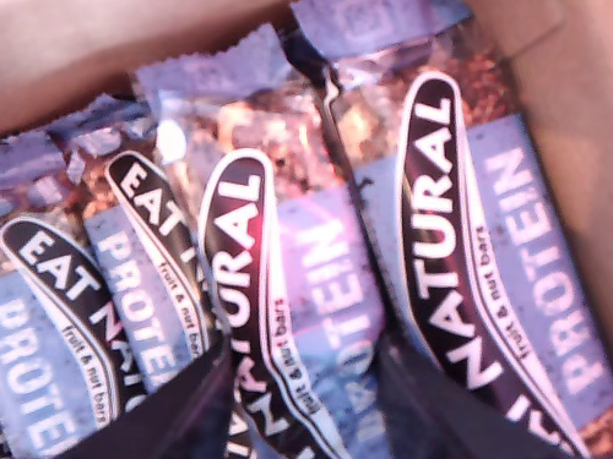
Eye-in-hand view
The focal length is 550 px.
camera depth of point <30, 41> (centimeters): 10
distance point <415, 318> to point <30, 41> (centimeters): 9
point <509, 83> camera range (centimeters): 13
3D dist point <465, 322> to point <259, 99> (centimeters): 6
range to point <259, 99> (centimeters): 12
